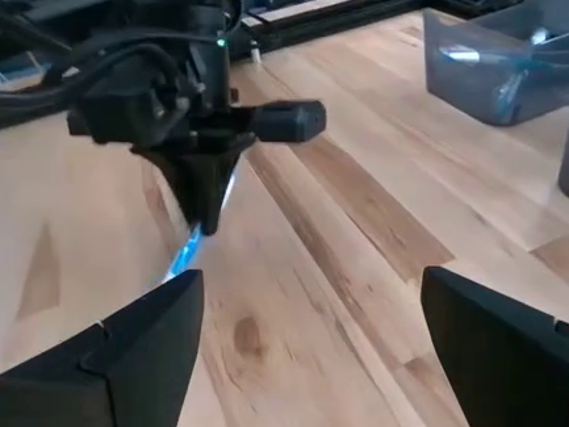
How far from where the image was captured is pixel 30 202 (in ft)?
1.385

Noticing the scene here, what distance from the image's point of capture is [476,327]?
3.27 inches

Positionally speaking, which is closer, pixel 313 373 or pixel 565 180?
pixel 313 373

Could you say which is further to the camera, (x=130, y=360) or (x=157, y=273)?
(x=157, y=273)

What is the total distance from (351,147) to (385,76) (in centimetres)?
16.1

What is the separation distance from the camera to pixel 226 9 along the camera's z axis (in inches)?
10.95

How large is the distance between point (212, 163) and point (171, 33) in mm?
86

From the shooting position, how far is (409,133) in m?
0.429

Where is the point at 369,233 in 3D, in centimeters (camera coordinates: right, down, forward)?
(6.6, 1.5, 33.1)

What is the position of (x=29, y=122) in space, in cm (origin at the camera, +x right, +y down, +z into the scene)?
(-34.2, -12.2, 56.4)

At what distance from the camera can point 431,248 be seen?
31.2 centimetres

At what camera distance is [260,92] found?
0.543 meters

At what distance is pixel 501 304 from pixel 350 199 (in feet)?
0.934

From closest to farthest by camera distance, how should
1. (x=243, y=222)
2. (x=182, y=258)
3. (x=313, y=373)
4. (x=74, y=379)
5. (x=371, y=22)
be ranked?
(x=74, y=379) < (x=313, y=373) < (x=182, y=258) < (x=243, y=222) < (x=371, y=22)

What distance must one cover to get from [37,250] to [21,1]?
2.297 feet

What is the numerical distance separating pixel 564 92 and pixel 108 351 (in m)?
0.476

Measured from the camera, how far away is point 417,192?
360 mm

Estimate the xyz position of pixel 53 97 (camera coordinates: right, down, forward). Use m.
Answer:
(-0.127, -0.063, 0.230)

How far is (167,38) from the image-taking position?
0.244 metres

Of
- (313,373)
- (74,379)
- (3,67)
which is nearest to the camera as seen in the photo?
(74,379)

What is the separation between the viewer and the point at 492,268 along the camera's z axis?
291 millimetres

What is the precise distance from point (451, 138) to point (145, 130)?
300mm

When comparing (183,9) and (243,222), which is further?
(243,222)
